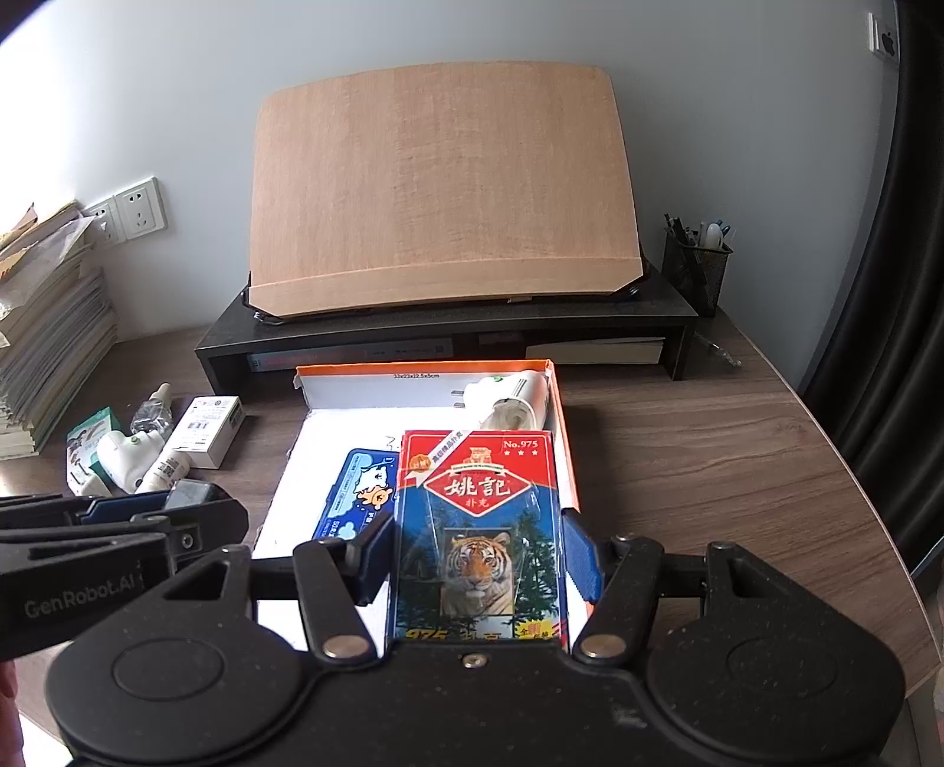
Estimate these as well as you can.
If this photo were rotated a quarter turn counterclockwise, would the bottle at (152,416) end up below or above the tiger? below
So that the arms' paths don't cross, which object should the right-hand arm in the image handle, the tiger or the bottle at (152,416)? the tiger
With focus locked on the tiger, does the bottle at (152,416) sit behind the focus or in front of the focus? behind the focus
